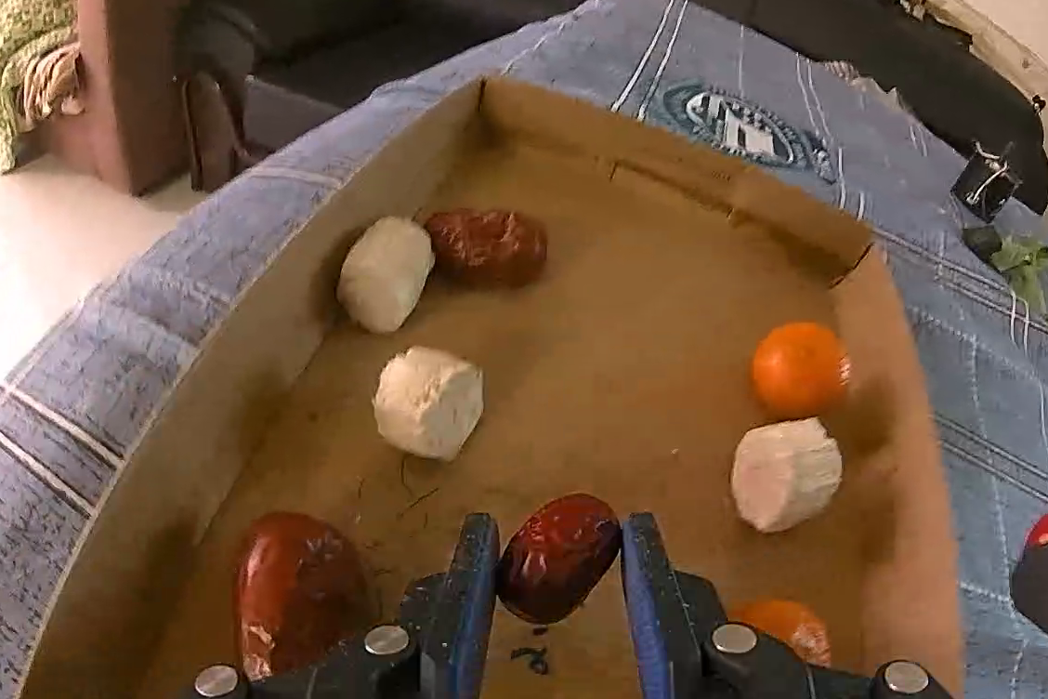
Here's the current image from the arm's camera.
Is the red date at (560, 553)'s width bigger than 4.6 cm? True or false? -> false
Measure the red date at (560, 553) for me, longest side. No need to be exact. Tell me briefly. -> I'd guess 3 cm.
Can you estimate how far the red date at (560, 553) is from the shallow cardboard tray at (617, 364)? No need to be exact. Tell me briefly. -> It's about 9 cm.
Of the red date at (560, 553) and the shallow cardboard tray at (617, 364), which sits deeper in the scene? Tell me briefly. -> I think the shallow cardboard tray.
